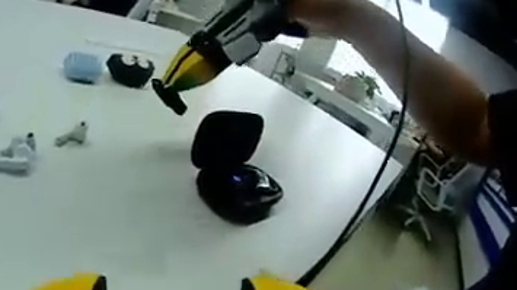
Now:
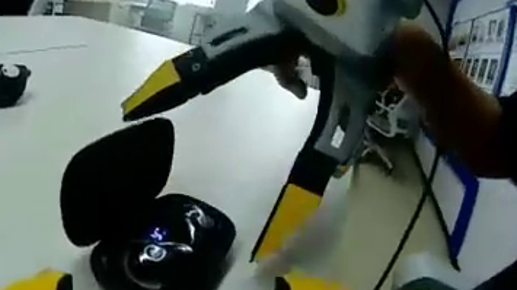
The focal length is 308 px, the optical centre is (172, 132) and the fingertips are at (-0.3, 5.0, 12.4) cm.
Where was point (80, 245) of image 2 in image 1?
[200, 172]
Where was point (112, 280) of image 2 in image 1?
[207, 192]
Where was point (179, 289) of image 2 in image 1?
[243, 208]
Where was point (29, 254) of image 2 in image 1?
[159, 183]
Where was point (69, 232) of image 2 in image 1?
[193, 160]
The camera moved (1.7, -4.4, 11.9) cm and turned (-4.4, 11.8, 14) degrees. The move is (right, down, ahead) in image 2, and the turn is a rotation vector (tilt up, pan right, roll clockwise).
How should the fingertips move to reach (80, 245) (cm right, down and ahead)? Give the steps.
Match in image 1: (200, 172)
Lens distortion: too large to triangulate
Depth ≈ 14.3 cm
Right of the camera ≈ -4.6 cm
Down from the camera ≈ 5.7 cm
Offset = (right, down, depth) - fingertips = (-4.6, 5.7, 14.3) - (-0.3, 5.0, 12.4) = (-4.3, 0.7, 1.9) cm
Between the fingers? no
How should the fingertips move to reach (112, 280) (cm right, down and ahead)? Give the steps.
Match in image 1: (207, 192)
Lens distortion: too large to triangulate
Depth ≈ 13.0 cm
Right of the camera ≈ -2.8 cm
Down from the camera ≈ 6.9 cm
Offset = (right, down, depth) - fingertips = (-2.8, 6.9, 13.0) - (-0.3, 5.0, 12.4) = (-2.5, 1.9, 0.6) cm
Between the fingers? no
